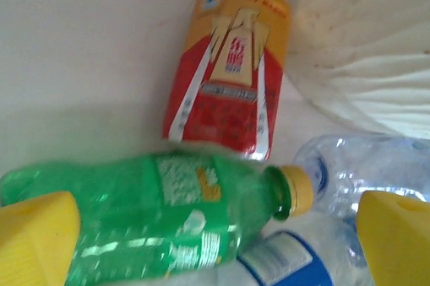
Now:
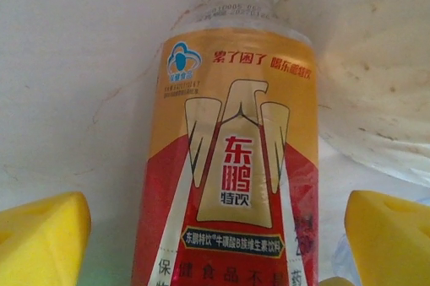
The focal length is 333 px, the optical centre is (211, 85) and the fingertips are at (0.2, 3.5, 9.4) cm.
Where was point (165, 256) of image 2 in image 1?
[188, 98]
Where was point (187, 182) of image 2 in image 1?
[206, 59]
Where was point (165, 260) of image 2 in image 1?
[188, 99]
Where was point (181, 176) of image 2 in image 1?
[203, 56]
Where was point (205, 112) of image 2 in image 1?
[222, 23]
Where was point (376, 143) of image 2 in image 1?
[324, 75]
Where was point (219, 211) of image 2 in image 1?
[223, 75]
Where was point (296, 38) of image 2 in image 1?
out of view
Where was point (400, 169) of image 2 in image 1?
[339, 99]
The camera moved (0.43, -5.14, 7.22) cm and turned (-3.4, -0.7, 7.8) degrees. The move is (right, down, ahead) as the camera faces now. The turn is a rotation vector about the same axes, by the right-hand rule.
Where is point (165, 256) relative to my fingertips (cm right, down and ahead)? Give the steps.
Match in image 1: (188, 98)
Lens distortion: small
Without the rotation = (188, 98) rotated by (3.4, 0.7, -7.8) degrees = (193, 81)
Parallax in y = 81 − 256 = -175 px
Pixels from centre = 81 − 85 = -4 px
Depth = (focal length × move down − pixels from centre × move ahead) / parallax = (333 × (-5.14) − (-4) × 7.22) / (-175) = (-1711.62 − (-28.88)) / (-175) = -1682.74 / (-175) = 9.6 cm
Right of the camera = (x − centre x) × depth / focal length = (165 − 211) × 9.6 / 333 = -1.3 cm
Down from the camera = (y − centre y) × depth / focal length = (256 − 85) × 9.6 / 333 = 4.9 cm
Offset = (right, down, depth) − fingertips = (-1.3, 4.9, 9.6) − (0.2, 3.5, 9.4) = (-1.5, 1.4, 0.2) cm
Is that point where the fingertips would close? maybe
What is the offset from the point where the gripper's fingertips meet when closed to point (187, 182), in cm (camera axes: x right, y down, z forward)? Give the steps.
Match in image 1: (206, 59)
Lens distortion: small
Without the rotation = (206, 59) rotated by (3.4, 0.7, -7.8) degrees = (205, 40)
Parallax in y = 40 − 182 = -142 px
Pixels from centre = 40 − 85 = -45 px
Depth = (focal length × move down − pixels from centre × move ahead) / parallax = (333 × (-5.14) − (-45) × 7.22) / (-142) = (-1711.62 − (-324.9)) / (-142) = -1386.72 / (-142) = 9.8 cm
Right of the camera = (x − centre x) × depth / focal length = (187 − 211) × 9.8 / 333 = -0.7 cm
Down from the camera = (y − centre y) × depth / focal length = (182 − 85) × 9.8 / 333 = 2.9 cm
Offset = (right, down, depth) − fingertips = (-0.7, 2.9, 9.8) − (0.2, 3.5, 9.4) = (-0.9, -0.6, 0.4) cm
Is that point where the fingertips would close? maybe
